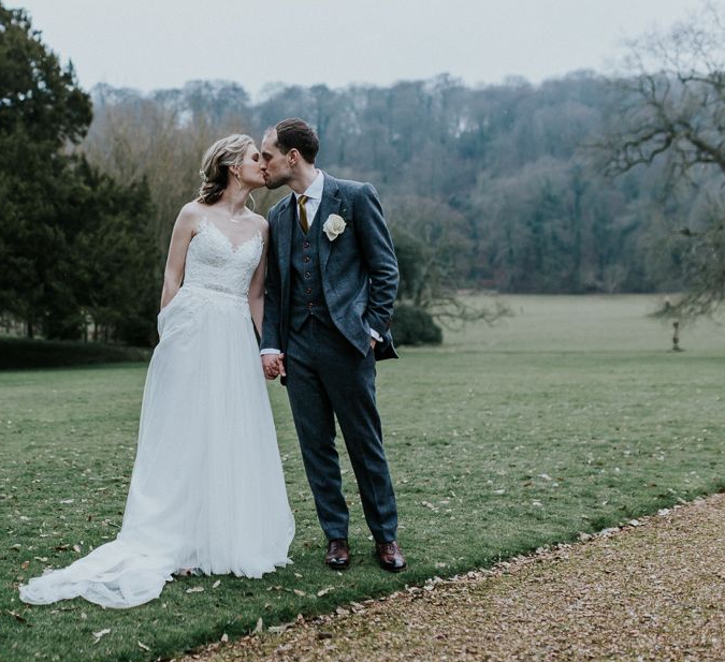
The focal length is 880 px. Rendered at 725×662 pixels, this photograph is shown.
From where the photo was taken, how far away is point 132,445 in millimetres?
9903

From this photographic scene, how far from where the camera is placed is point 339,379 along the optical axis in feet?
15.4

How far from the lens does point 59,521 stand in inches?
238

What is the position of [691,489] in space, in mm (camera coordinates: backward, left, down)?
(-7305, -2741, 1326)

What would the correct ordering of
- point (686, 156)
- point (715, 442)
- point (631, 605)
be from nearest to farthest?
point (631, 605) → point (715, 442) → point (686, 156)

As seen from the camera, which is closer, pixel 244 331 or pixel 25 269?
pixel 244 331

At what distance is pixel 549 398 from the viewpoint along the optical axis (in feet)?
50.2

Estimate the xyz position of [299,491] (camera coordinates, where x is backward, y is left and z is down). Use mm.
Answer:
(-7196, 521, 1326)

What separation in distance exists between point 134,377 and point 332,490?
1680 cm

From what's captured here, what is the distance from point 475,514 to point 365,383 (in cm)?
206

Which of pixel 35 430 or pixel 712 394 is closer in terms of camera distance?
pixel 35 430

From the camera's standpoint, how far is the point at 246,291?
16.3 feet

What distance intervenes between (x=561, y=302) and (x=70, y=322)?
39.3 metres

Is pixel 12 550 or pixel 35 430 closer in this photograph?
pixel 12 550

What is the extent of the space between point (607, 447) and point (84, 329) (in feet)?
91.4

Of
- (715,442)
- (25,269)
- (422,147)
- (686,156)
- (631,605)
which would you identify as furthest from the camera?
(422,147)

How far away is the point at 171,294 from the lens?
16.1ft

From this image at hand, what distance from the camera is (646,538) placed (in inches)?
225

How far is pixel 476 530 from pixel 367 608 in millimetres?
1733

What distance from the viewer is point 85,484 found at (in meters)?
7.52

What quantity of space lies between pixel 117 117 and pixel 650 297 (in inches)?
1392

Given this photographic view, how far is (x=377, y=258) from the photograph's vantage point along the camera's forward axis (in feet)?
15.4

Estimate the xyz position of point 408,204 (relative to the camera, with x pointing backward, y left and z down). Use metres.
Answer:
(-45.56, -2.40, -6.58)
